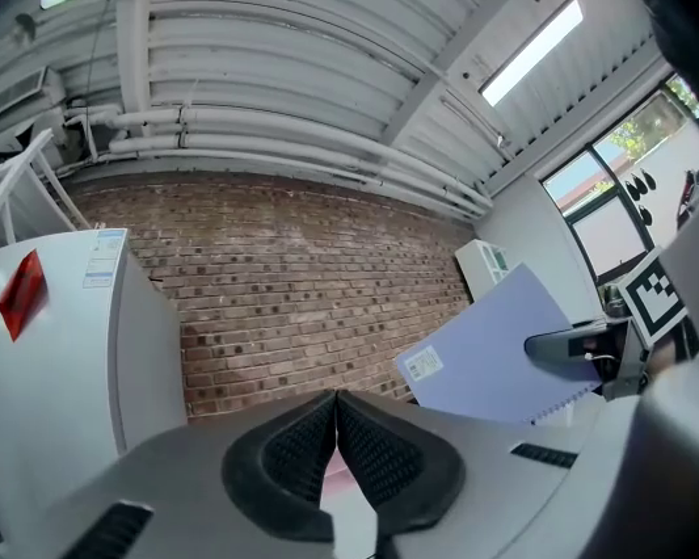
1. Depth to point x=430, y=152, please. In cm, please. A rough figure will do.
Around 193 cm.
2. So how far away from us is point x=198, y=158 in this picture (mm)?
Maybe 1104 mm.
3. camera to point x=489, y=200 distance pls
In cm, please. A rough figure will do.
Looks like 237 cm.
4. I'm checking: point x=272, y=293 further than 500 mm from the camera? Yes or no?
yes
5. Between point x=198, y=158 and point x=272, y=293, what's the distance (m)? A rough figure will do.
My estimate is 1.21 m.
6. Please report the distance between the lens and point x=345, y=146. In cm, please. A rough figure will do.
The camera is 143 cm from point x=345, y=146.
